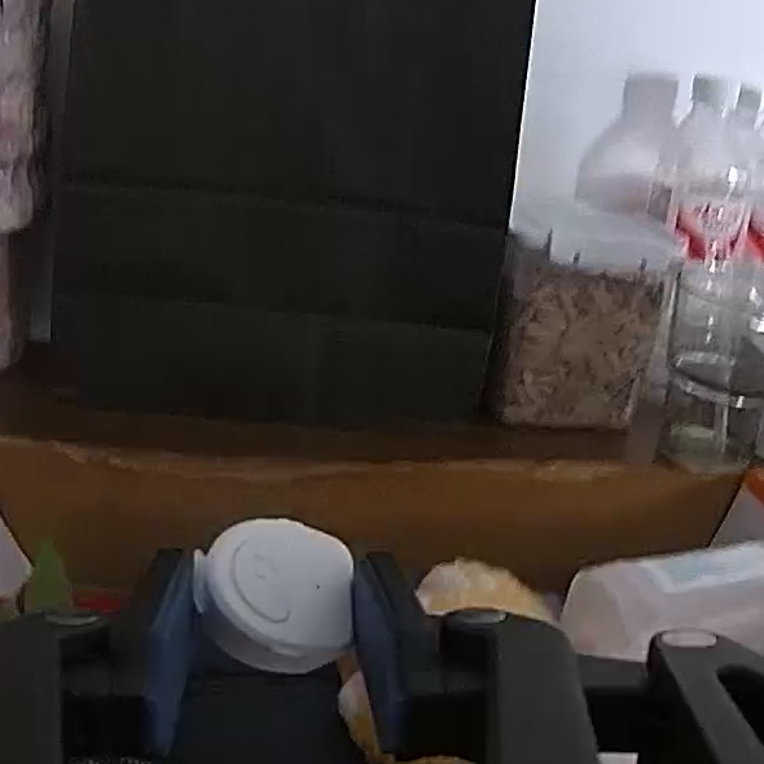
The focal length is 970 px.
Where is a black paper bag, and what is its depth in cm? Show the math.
Pixel: (297, 34)
Edges: (66, 108), (514, 157)
Size in the image = √((514 − 66)² + (157 − 108)²) = 451 px
Real size ≈ 25.2 cm
Distance from the camera = focal length × real size ÷ size in the image = 970 × 25.2 ÷ 451 = 54.2 cm
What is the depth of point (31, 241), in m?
0.597
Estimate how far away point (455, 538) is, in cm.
37.8
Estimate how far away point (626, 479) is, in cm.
37.8
